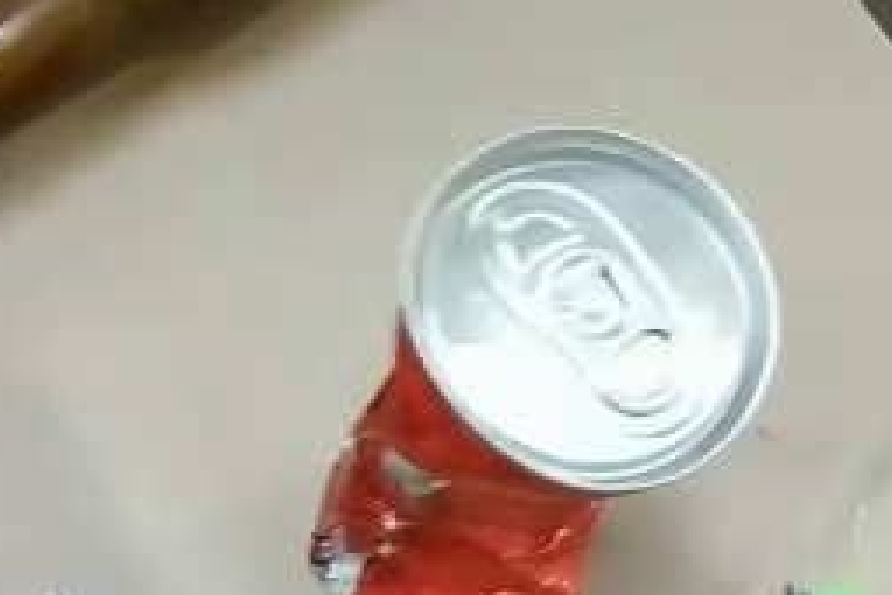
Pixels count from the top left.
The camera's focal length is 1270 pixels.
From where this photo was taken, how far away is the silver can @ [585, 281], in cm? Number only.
16.8
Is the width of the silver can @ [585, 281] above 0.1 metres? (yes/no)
no
